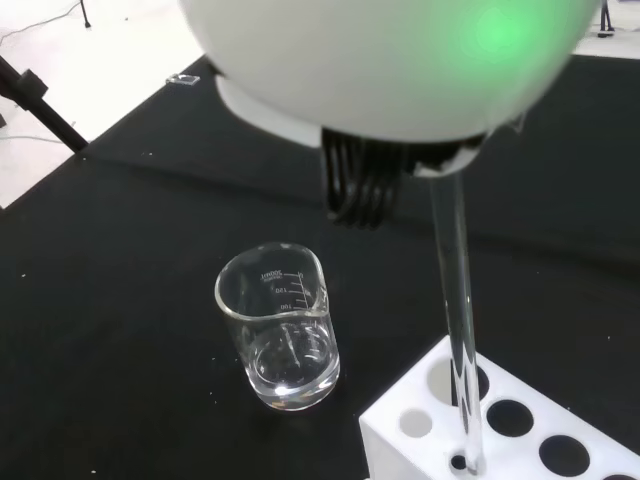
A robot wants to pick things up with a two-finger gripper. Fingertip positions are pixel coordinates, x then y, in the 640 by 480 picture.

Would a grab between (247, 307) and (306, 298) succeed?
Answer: No

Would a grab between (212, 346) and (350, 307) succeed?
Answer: Yes

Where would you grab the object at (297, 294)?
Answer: [[210, 330], [342, 289]]

